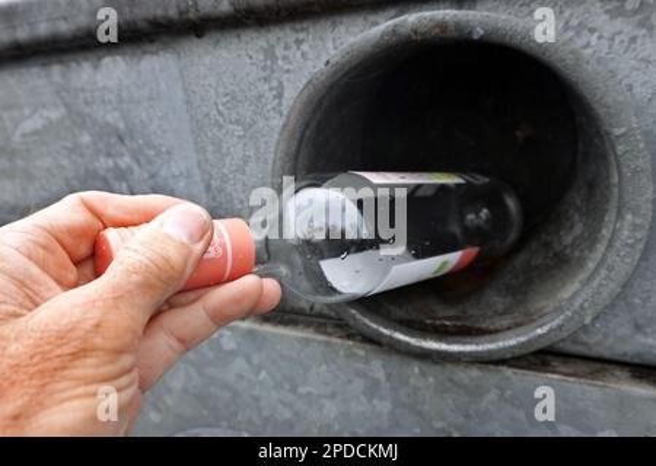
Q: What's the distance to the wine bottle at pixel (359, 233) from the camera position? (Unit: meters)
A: 0.448 meters
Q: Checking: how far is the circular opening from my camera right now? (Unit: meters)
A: 0.527 meters
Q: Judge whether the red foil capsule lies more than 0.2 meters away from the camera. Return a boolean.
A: true
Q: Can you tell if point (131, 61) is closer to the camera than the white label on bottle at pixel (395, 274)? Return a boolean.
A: false
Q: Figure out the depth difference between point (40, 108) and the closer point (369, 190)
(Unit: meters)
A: 0.102 meters
